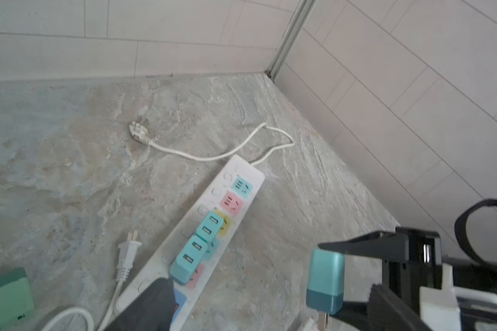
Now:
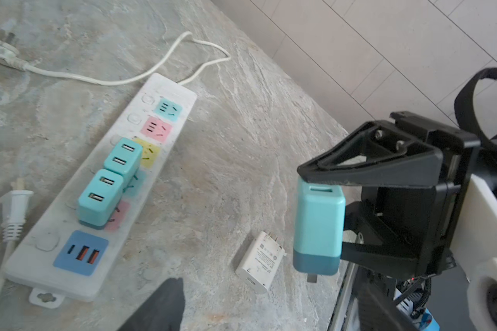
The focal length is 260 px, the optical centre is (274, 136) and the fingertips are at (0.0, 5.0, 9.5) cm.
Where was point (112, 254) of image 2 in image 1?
[187, 311]
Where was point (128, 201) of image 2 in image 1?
[204, 264]
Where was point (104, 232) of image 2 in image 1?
[185, 288]
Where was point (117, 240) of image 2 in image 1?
[192, 299]
